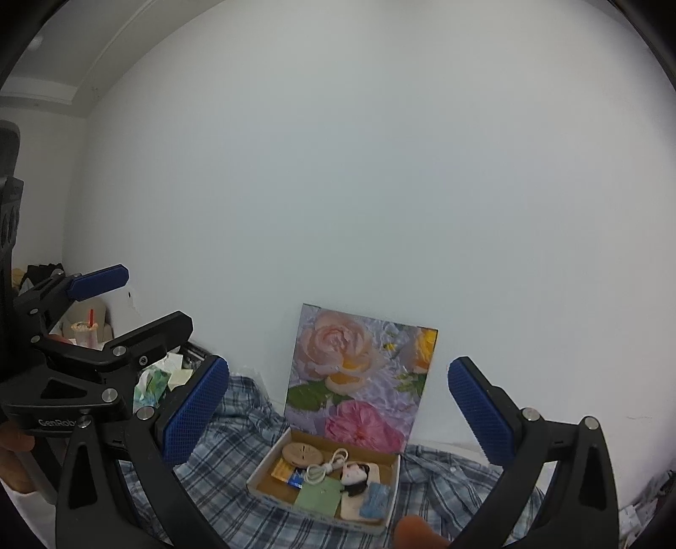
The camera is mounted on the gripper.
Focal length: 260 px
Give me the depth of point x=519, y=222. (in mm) 389 mm
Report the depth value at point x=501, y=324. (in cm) 45.1 cm
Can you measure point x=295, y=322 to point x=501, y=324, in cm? 45.6 cm
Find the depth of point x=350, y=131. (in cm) 48.8 cm
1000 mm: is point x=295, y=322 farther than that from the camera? No
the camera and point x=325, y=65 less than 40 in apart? Yes
